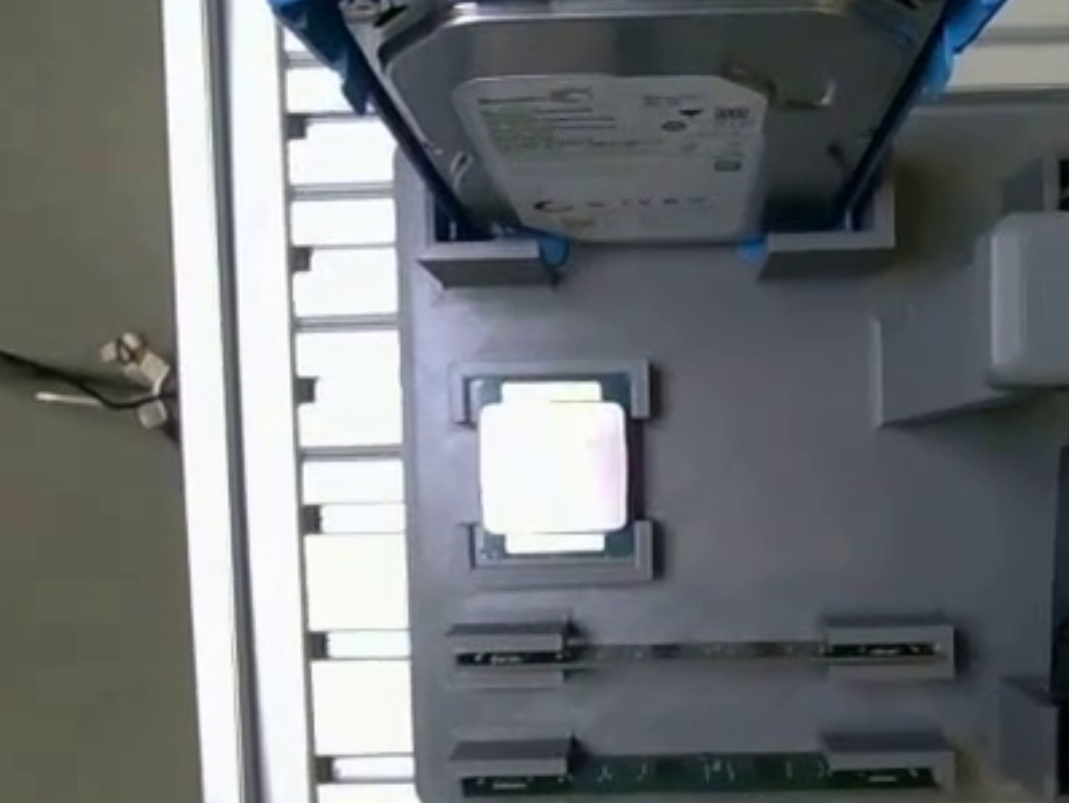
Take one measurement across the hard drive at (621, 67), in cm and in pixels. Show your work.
True size ≈ 10.8 cm
Edge pixels: (337, 67), (949, 67)
Size in pixels = 949 − 337 = 612 px
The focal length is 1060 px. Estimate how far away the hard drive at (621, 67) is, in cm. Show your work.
Distance from the camera = focal length × true size ÷ size in pixels = 1060 × 10.8 ÷ 612 = 18.7 cm
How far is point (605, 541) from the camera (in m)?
0.308
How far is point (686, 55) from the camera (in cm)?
18.5
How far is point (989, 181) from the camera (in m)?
0.312
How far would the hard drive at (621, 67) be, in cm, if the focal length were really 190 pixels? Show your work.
Distance from the camera = focal length × true size ÷ size in pixels = 190 × 10.8 ÷ 612 = 3.4 cm
